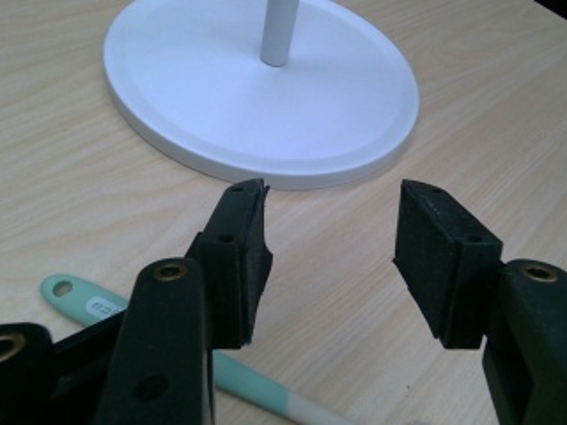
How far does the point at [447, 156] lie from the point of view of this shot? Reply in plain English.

From the viewpoint of this photo, the point at [447, 156] is 25.2 centimetres away.

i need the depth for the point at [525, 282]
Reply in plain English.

The point at [525, 282] has a depth from the camera of 6.8 centimetres.

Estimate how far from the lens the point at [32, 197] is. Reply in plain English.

The camera sees the point at [32, 197] at a depth of 18.6 centimetres.

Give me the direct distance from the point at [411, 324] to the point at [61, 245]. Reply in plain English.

The distance from the point at [411, 324] to the point at [61, 245] is 16.3 centimetres.

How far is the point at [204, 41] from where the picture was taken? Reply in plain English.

Relative to the camera, the point at [204, 41] sits at a depth of 26.0 centimetres.

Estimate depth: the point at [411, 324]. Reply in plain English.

The point at [411, 324] lies at roughly 17.9 centimetres from the camera.

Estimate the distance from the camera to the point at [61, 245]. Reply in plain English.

The z-distance from the camera to the point at [61, 245] is 17.4 centimetres.

